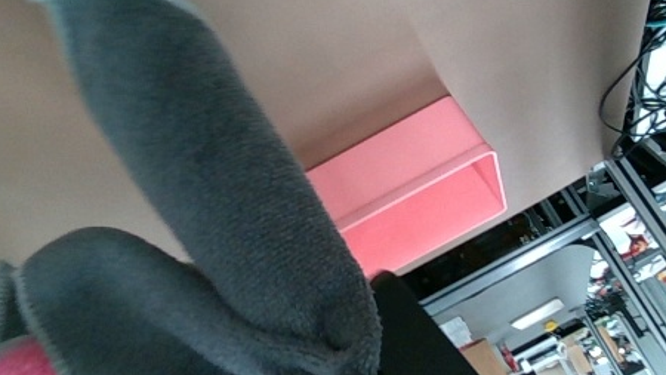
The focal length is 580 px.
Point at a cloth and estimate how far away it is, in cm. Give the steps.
Pixel: (194, 243)
Endpoints: (17, 294), (286, 147)
Size in the image = √((286 − 17)² + (294 − 147)²) = 307 px
True size ≈ 9.8 cm
Depth = focal length × true size ÷ size in the image = 580 × 9.8 ÷ 307 = 18.5 cm
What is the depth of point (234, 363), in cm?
17.0
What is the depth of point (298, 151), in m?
0.71
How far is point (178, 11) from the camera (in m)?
0.20
